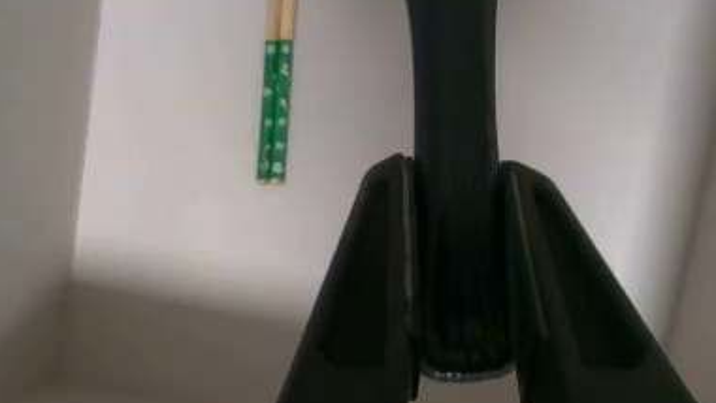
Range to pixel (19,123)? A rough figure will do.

About 0.30 meters from the camera.

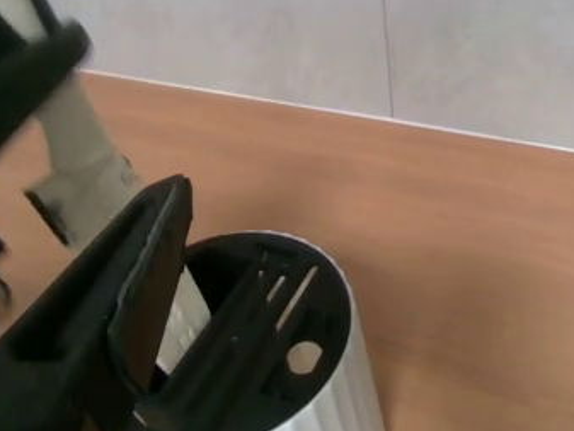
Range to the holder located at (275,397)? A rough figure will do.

About 0.29 meters from the camera.

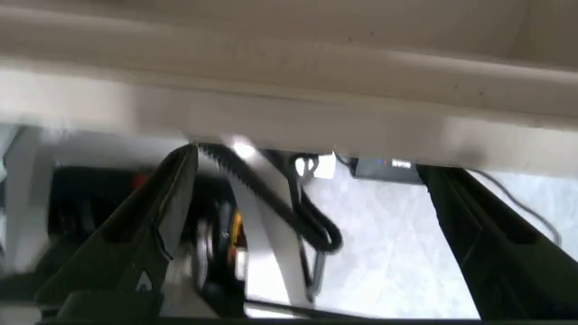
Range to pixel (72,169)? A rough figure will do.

About 0.43 meters from the camera.

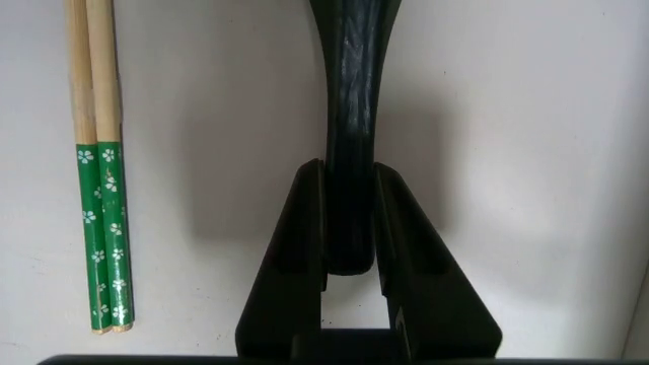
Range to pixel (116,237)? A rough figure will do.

About 0.13 meters from the camera.

